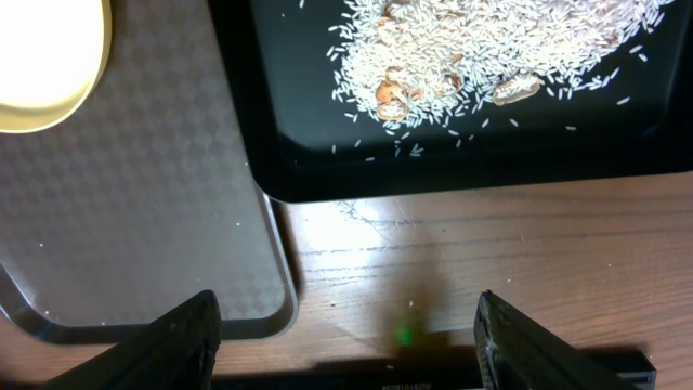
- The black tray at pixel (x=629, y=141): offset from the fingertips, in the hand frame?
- Right: 18.4 cm, up: 0.8 cm, forward: 14.8 cm
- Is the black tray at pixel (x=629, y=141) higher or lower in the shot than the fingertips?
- Higher
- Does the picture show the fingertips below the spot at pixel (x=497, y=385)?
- No
